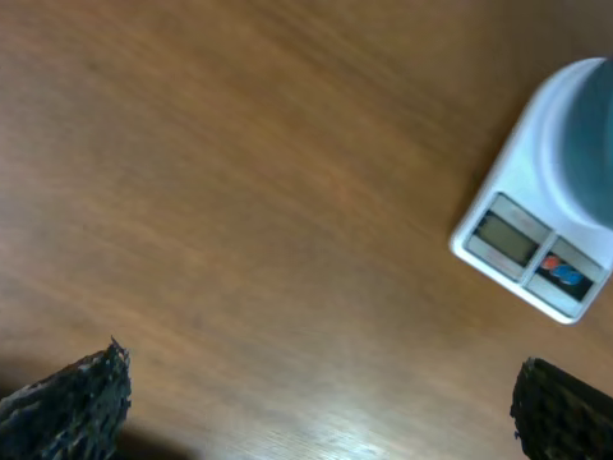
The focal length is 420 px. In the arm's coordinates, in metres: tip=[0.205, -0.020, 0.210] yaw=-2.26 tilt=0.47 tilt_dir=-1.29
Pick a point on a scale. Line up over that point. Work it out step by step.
Scale: pixel (528, 237)
Spot straight below the gripper: (245, 253)
Gap right in the picture ~ 0.237 m
Gap up in the picture ~ 0.011 m
Picture right, in the arm's axes = (cos(yaw), sin(yaw)) = (cos(-2.26), sin(-2.26)) = (-0.636, -0.772)
Picture up, in the arm's axes = (-sin(yaw), cos(yaw)) = (0.772, -0.636)
Move = gap right * picture right + gap up * picture up = 0.237 * (-0.636, -0.772) + 0.011 * (0.772, -0.636) = (-0.142, -0.190) m
New position = tip + move = (0.205, -0.020) + (-0.142, -0.190) = (0.063, -0.210) m
Distance to move = sqrt((-0.142)**2 + (-0.190)**2) = 0.237 m
Lined up to begin with (within 0.02 m)? 0.237 >= 0.02, so no
